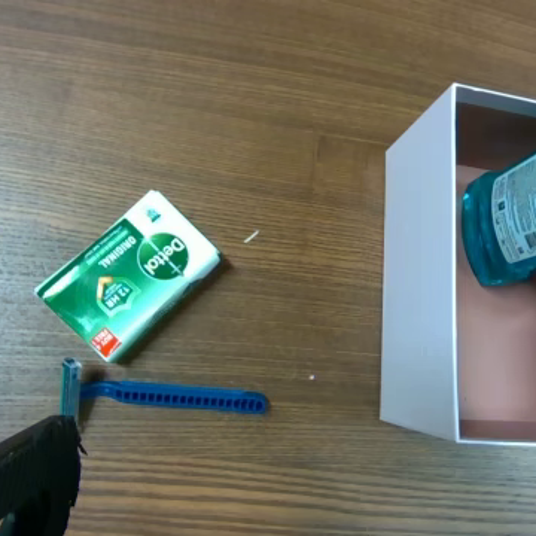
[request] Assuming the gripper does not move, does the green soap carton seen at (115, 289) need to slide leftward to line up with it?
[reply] No
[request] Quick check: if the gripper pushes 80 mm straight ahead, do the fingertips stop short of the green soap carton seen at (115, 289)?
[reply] Yes
